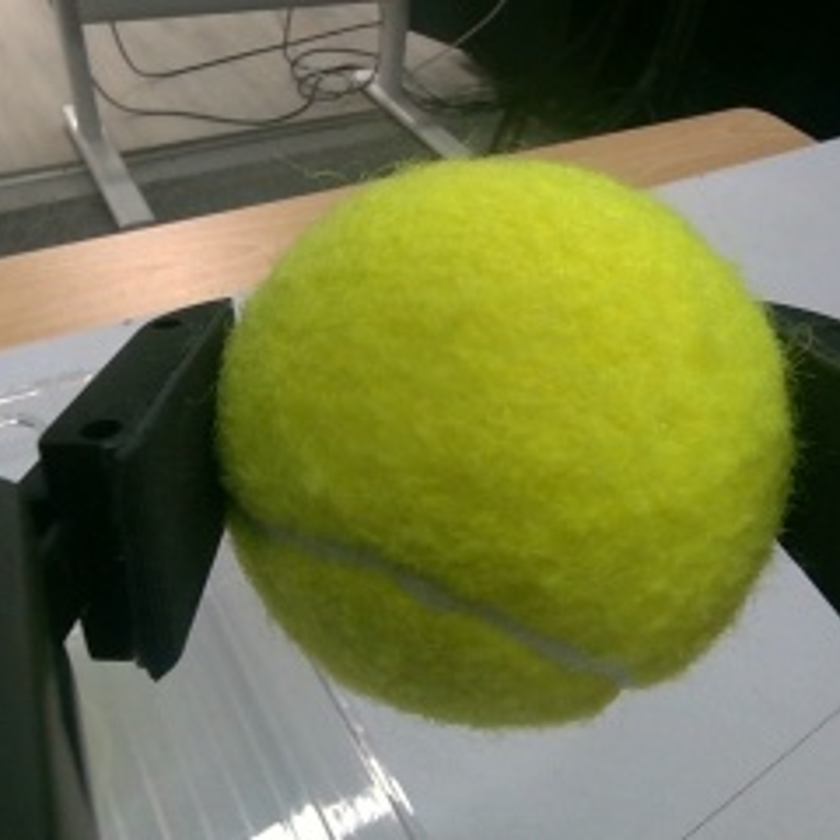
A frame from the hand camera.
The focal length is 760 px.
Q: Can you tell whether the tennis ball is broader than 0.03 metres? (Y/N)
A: Y
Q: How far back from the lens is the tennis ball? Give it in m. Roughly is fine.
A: In this image, the depth of the tennis ball is roughly 0.08 metres.
